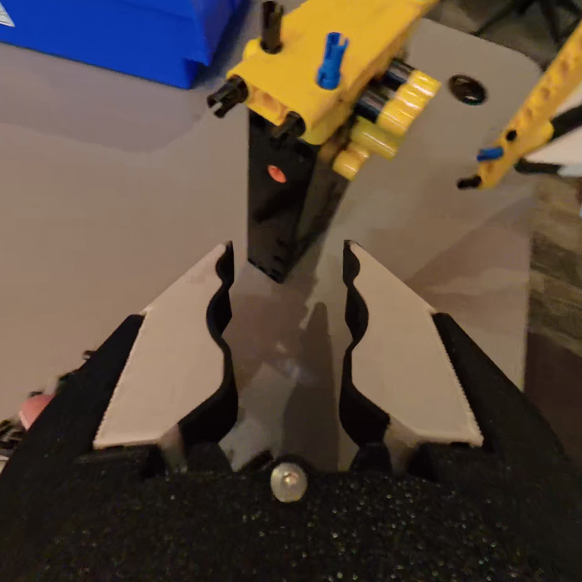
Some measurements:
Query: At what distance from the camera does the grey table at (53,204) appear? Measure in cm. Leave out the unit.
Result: 18.1
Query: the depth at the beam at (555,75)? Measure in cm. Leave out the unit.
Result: 10.3
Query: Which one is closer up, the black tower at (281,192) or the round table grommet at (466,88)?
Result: black tower
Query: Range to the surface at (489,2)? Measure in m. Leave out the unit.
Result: 1.593
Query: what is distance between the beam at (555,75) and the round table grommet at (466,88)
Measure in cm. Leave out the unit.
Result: 19.2
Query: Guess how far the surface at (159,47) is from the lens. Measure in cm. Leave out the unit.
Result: 19.0
